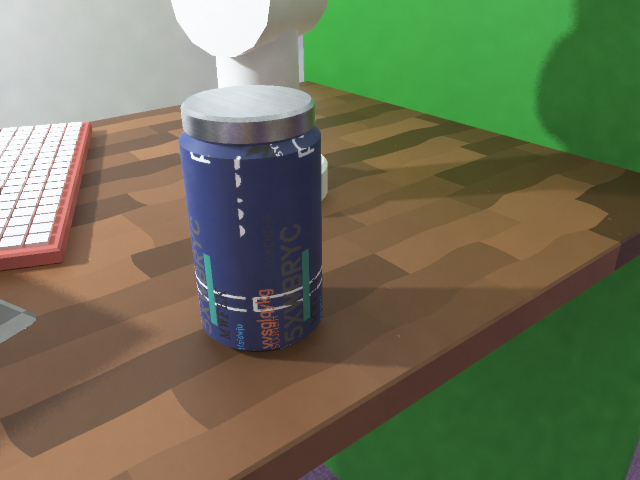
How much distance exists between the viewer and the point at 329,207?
0.543 meters

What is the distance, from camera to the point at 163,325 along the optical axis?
382 millimetres

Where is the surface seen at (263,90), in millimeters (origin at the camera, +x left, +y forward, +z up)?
(33, 336, 87)

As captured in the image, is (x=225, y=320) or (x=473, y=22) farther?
(x=473, y=22)

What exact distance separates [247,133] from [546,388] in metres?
0.672

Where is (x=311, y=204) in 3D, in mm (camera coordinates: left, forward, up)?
(5, 324, 20)

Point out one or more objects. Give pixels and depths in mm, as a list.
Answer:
- jar (254, 213): 306 mm

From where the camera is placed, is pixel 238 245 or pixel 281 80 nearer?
pixel 238 245

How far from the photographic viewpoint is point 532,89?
0.682 m

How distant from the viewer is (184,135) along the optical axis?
0.316 meters

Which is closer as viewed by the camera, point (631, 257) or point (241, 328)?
point (241, 328)

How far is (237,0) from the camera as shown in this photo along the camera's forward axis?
0.440 m

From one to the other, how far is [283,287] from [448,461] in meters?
0.820

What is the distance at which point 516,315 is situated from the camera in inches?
15.80

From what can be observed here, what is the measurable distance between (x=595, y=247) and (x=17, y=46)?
34.90 inches

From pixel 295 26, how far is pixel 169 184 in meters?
0.212

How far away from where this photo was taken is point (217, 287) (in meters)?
0.334

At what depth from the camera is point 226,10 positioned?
448 mm
